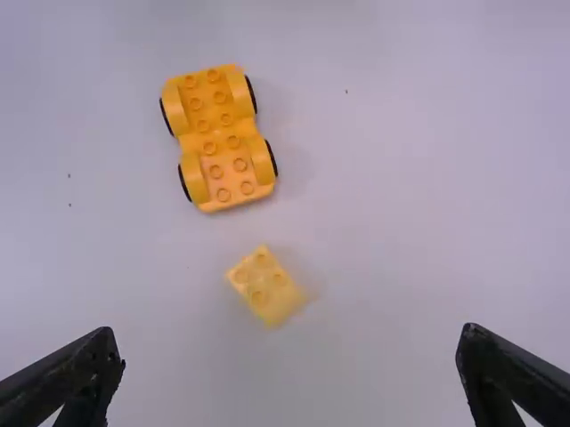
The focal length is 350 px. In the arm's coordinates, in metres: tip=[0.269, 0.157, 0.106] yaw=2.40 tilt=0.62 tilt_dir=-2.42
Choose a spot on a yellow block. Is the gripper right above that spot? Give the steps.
Yellow block: at (267, 286)
Spot straight below the gripper: (274, 306)
Gap right in the image ~ -0.004 m
Gap up in the image ~ 0.012 m
Image right, in the arm's axes = (cos(yaw), sin(yaw)) = (cos(2.40), sin(2.40)) = (-0.737, 0.675)
Image up, in the arm's axes = (-sin(yaw), cos(yaw)) = (-0.675, -0.737)
Move = gap right * image right + gap up * image up = -0.004 * (-0.737, 0.675) + 0.012 * (-0.675, -0.737) = (-0.005, -0.012) m
Goal = tip + move = (0.269, 0.157) + (-0.005, -0.012) = (0.264, 0.145) m
Distance to move = sqrt((-0.005)**2 + (-0.012)**2) = 0.013 m
Lined up (within 0.02 m)? 0.013 < 0.02, so yes
